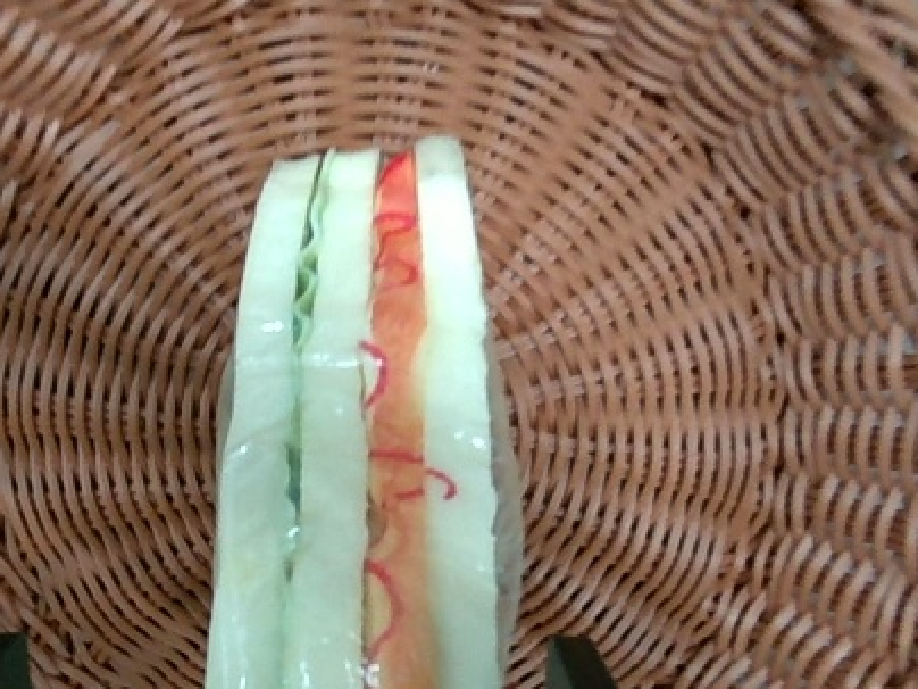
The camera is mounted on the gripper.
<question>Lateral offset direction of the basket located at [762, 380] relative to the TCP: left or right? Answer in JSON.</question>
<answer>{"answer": "right"}</answer>
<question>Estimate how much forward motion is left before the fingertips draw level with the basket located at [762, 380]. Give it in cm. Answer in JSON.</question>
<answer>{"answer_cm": 7.5}</answer>
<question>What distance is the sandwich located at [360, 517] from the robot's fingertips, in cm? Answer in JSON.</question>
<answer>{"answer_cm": 3.2}</answer>
